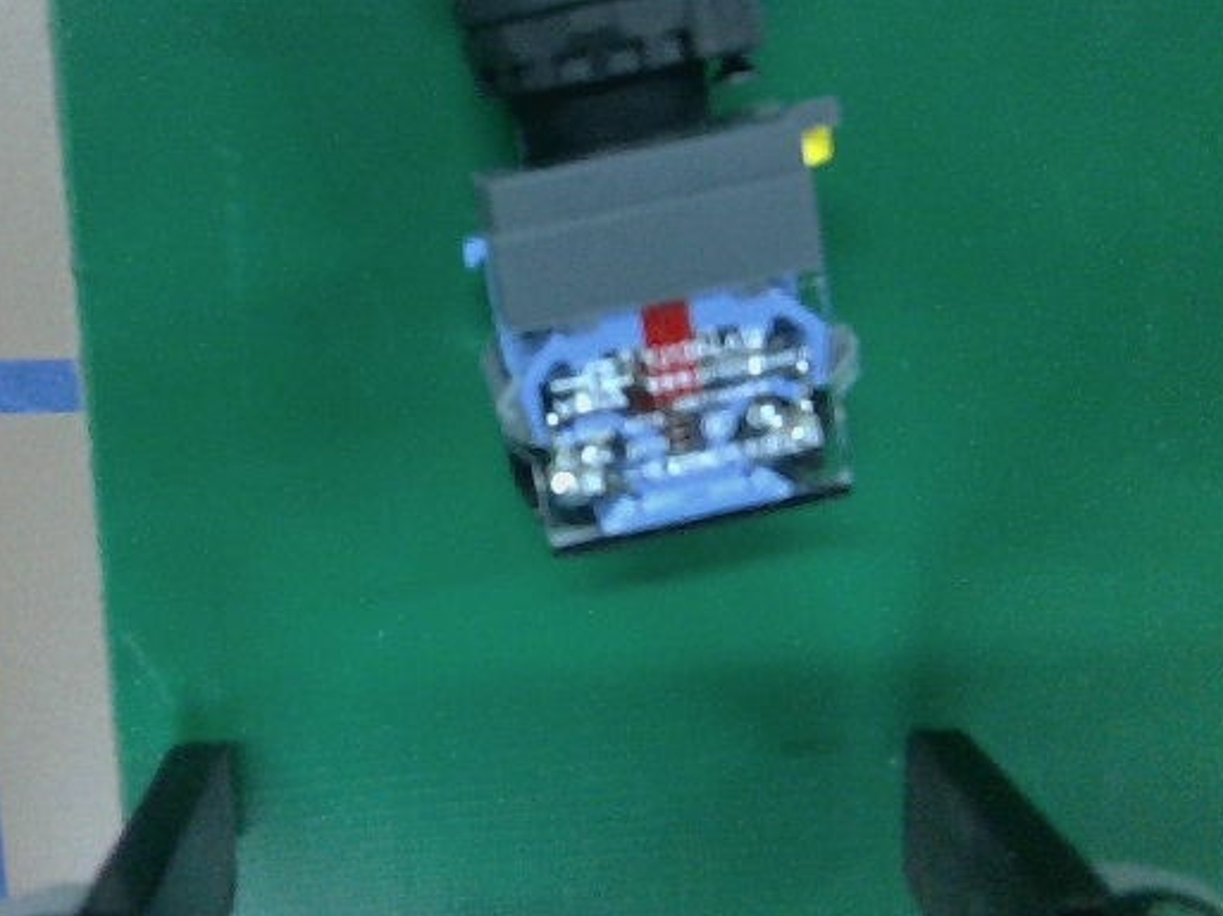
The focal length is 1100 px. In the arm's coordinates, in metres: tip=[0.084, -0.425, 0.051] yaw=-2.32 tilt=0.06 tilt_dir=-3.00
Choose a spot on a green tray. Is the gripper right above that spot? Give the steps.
Green tray: pixel (499, 738)
Going straight down, the gripper lands at: (562, 770)
Gap right in the image ≈ -0.009 m
Gap up in the image ≈ 0.012 m
Image right, in the arm's axes = (cos(yaw), sin(yaw)) = (cos(-2.32), sin(-2.32)) = (-0.681, -0.732)
Image up, in the arm's axes = (-sin(yaw), cos(yaw)) = (0.732, -0.681)
Move = gap right · image right + gap up · image up = -0.009 · (-0.681, -0.732) + 0.012 · (0.732, -0.681) = (0.015, -0.002) m
Target = tip + move = (0.084, -0.425) + (0.015, -0.002) = (0.099, -0.427) m
Distance to move = √(0.015² + (-0.002)²) = 0.015 m
Lined up (within 0.02 m)? 0.015 < 0.02, so yes
